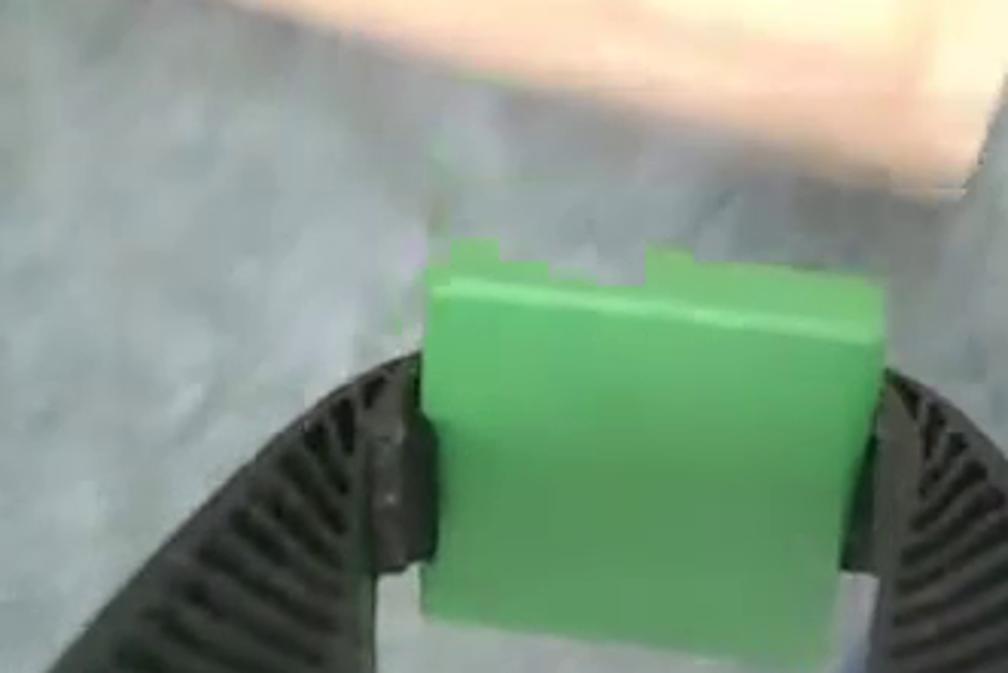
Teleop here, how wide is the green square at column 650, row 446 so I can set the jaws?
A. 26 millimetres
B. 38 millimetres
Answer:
B. 38 millimetres
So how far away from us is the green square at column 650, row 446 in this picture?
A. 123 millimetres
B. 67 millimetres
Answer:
A. 123 millimetres
